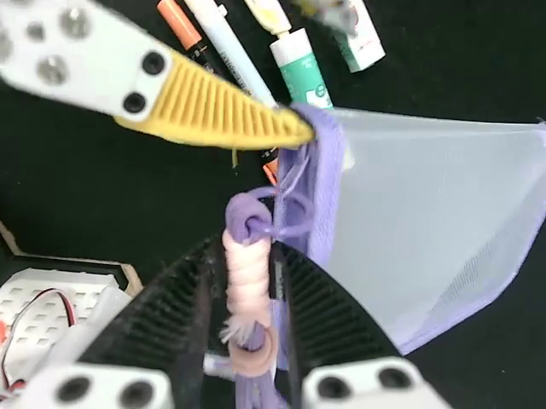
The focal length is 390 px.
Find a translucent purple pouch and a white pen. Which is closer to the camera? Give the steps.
Translucent purple pouch: at (426, 205), depth: about 25.3 cm
White pen: at (220, 47), depth: about 20.8 cm
Compare the depths: 20.8 < 25.3
Closer to the camera: white pen
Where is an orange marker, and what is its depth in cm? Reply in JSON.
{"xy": [183, 29], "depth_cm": 20.3}
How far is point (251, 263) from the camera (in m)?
0.117
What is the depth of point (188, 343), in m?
0.089
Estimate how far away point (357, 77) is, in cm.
23.6
